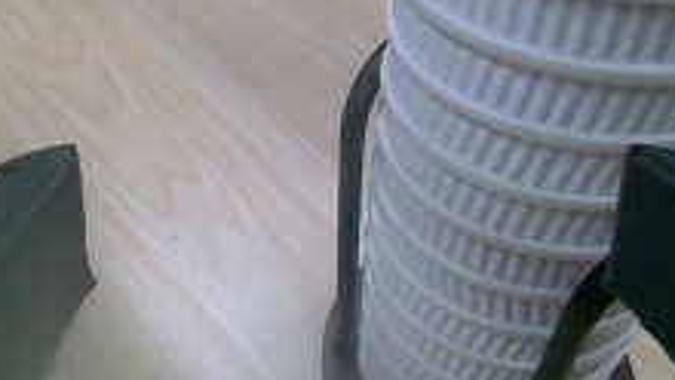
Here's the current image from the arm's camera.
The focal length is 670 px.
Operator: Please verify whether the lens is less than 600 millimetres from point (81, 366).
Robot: yes
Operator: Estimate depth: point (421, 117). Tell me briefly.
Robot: Its depth is about 140 millimetres.
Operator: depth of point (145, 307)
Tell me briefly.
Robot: Its depth is about 266 millimetres.
